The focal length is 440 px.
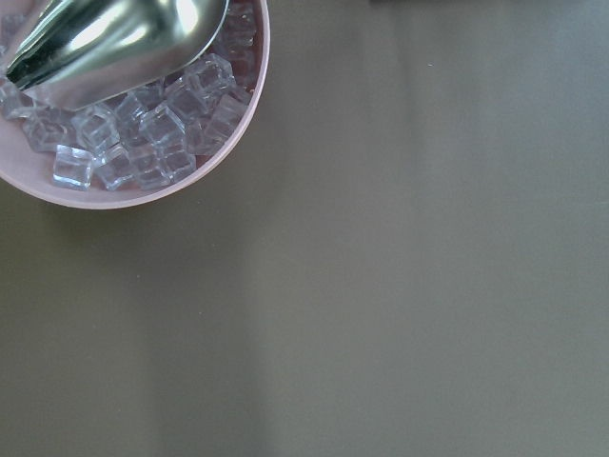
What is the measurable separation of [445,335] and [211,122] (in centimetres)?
24.2

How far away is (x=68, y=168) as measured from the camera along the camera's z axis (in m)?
0.295

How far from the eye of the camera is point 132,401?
0.355 m

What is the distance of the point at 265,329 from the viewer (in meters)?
0.354

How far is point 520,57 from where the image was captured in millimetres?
353

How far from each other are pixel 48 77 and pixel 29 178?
2.59 inches

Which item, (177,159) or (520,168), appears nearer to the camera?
(177,159)

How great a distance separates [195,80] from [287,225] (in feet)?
0.422

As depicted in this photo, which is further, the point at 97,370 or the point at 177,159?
the point at 97,370

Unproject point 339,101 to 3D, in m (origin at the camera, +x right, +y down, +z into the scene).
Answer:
(0.027, -0.101, 0.355)

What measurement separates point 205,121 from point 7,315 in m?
0.235

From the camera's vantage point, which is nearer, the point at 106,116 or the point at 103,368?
the point at 106,116

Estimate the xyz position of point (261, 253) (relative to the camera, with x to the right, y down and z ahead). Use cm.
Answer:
(-3.6, 2.1, 35.5)

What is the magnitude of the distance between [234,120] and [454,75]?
18.6cm

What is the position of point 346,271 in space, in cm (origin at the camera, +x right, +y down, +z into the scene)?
(3.3, 3.6, 35.4)

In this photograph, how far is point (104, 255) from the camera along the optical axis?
35.6cm

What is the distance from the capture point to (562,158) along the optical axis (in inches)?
13.85

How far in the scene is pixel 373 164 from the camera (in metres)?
0.354

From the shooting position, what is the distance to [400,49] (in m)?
0.354

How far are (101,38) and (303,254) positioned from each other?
20.3 centimetres

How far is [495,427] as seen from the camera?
351 millimetres
